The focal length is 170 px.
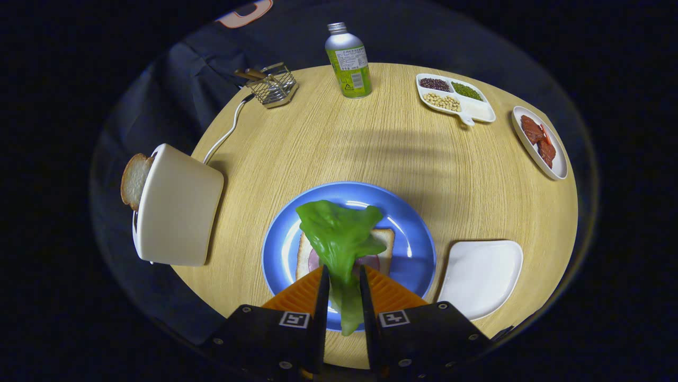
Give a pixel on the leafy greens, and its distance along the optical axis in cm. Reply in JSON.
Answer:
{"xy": [339, 239], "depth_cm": 14.6}

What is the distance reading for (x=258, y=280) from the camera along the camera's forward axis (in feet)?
0.726

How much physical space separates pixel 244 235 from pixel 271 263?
90mm

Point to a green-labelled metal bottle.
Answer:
(348, 61)

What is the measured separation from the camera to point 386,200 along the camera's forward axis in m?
0.190

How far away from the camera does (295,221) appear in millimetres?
214

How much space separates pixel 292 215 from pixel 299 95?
33.3cm

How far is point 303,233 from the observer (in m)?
0.202

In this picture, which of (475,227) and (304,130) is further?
(304,130)

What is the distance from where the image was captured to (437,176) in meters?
0.211

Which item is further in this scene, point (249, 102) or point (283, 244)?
point (249, 102)

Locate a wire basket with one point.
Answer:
(273, 85)

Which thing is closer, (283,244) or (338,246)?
(338,246)

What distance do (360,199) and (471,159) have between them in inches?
7.30

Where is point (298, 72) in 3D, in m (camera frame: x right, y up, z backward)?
(-0.144, 0.459, -0.402)

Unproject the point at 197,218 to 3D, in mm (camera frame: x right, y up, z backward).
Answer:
(-252, -41, -221)

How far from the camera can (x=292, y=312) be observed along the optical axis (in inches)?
2.61

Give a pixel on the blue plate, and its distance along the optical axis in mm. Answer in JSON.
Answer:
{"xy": [408, 223], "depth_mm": 183}

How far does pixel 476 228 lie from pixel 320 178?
0.771ft

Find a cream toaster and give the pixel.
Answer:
(177, 212)

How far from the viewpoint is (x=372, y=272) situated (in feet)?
0.418

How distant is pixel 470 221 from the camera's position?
181 millimetres

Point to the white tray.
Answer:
[482,276]
